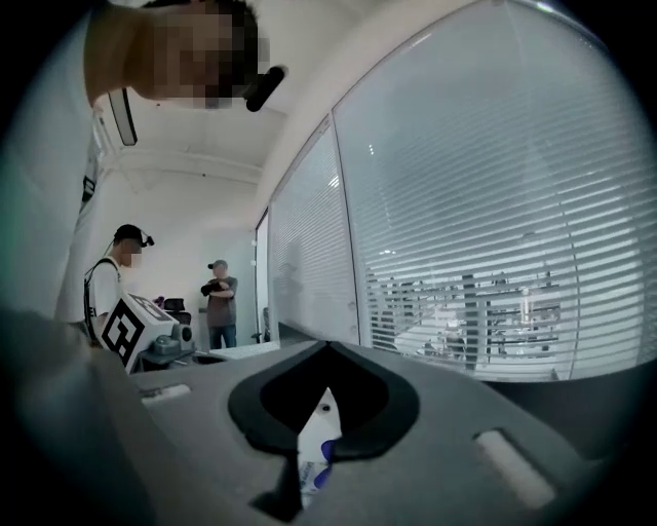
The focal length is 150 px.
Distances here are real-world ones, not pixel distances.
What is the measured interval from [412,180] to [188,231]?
2.844m

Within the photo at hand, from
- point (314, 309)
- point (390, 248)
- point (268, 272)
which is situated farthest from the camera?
point (268, 272)

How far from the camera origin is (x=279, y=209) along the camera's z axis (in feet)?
4.438

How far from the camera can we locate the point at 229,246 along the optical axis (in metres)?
2.154

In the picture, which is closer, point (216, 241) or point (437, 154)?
point (437, 154)

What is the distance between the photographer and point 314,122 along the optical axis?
92.5cm

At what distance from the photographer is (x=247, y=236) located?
232.2 centimetres

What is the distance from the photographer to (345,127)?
2.083ft

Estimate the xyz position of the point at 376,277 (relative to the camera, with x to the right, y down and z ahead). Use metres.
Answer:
(0.151, 0.050, 0.496)

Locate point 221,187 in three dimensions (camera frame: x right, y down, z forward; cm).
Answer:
(-192.8, -133.3, 225.3)

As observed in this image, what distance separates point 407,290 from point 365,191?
376 mm

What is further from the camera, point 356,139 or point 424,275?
point 356,139

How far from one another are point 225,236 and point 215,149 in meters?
1.448

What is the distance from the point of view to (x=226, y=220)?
2203 millimetres

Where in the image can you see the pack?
(315, 462)

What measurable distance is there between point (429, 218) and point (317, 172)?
2.351 ft

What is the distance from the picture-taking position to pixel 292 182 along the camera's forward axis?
1.150 metres

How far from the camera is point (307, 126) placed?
1.011 meters
